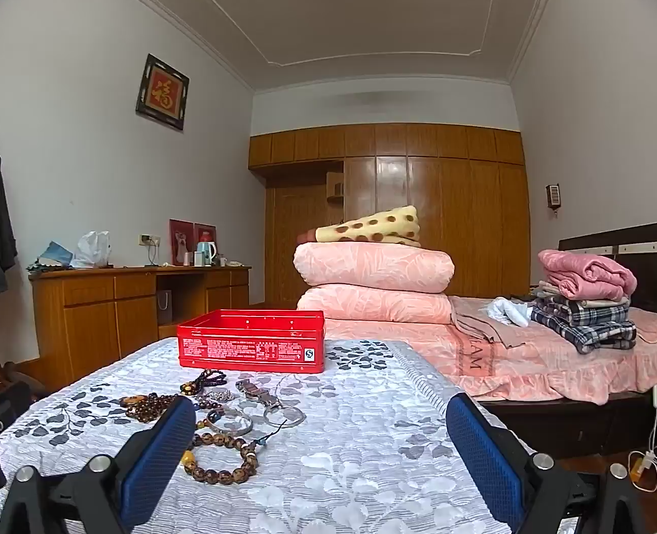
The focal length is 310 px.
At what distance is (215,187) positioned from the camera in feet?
11.187

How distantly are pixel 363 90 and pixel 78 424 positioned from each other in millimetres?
4554

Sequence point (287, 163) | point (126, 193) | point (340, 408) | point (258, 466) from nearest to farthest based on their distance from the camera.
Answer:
1. point (258, 466)
2. point (340, 408)
3. point (126, 193)
4. point (287, 163)

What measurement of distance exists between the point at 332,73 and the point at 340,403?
4514mm

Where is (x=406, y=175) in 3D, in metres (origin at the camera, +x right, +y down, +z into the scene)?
(0.952, -1.147, 3.662)

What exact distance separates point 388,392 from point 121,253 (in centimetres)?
243.3

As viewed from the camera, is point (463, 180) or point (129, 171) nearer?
point (129, 171)

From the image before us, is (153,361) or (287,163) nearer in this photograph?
(153,361)

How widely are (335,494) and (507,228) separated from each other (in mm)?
3901

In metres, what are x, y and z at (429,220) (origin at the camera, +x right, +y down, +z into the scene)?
(1.206, -0.579, 3.590)

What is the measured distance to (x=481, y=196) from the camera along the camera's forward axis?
3.437 m

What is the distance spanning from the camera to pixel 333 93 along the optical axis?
3942mm

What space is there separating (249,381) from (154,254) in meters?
2.521

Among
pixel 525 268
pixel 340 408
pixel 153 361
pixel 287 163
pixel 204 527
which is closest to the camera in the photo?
pixel 204 527

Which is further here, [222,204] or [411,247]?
[222,204]

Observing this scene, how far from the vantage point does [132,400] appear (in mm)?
296

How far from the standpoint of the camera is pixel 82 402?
10.66 inches

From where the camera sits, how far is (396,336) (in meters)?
1.017

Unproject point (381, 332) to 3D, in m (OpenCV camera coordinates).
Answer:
(0.190, 0.228, 1.075)

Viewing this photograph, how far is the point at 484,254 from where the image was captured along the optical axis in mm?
3419

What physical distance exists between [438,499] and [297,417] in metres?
0.188

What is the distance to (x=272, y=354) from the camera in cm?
46.4

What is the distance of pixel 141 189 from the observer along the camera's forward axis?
2.293 metres
